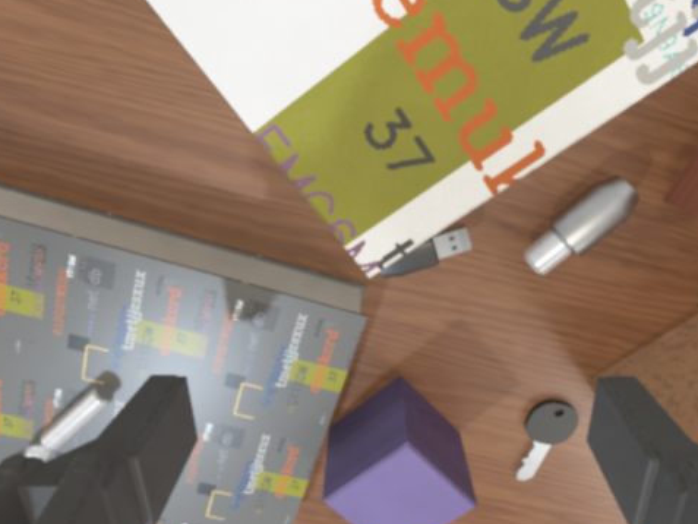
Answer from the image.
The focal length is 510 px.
* **the plug at x=430, y=252 depth (from camera) (millimeters):** 167
* **farther from lens, the book at x=117, y=319 or the key at x=546, y=432:** key
* **3D dist the spot at x=550, y=433 to the key at x=546, y=432 (millimeters):** 2
* **depth diff the spot at x=325, y=442 - the spot at x=190, y=212 (millimeters):** 38
* **depth to the block at x=397, y=469 (millimeters):** 171
* **lens-to-spot at x=271, y=435 distance (millimeters):** 185
* **depth of the spot at x=444, y=308 (millimeters):** 190
* **the spot at x=414, y=496-the spot at x=550, y=433 closer to camera:** spot at x=414, y=496
